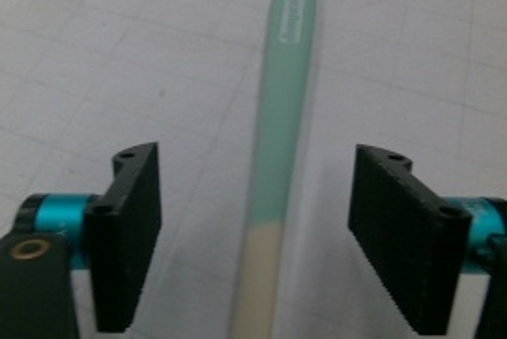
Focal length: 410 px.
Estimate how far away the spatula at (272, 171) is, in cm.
12.6
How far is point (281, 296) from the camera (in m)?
0.107
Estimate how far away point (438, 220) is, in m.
0.067
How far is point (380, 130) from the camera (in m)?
0.130
